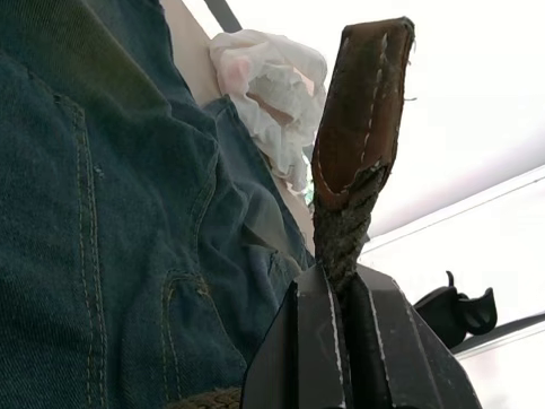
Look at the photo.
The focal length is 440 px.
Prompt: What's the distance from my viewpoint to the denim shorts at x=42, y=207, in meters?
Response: around 0.17 m

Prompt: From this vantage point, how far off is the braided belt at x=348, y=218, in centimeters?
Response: around 8 cm

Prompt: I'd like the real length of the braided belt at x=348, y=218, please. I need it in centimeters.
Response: around 5 cm

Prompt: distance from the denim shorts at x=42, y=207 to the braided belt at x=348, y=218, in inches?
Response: around 6 in

